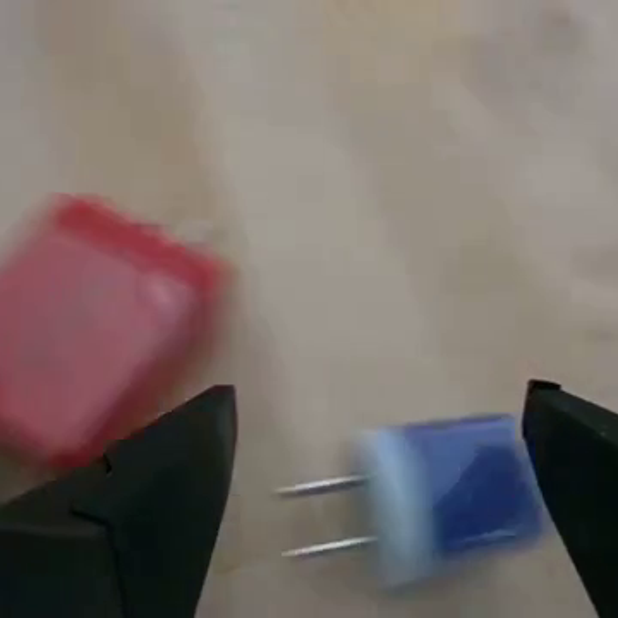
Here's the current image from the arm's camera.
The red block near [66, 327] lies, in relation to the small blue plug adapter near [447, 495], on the left side of it in the image.
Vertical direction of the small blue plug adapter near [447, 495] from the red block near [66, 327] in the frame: down
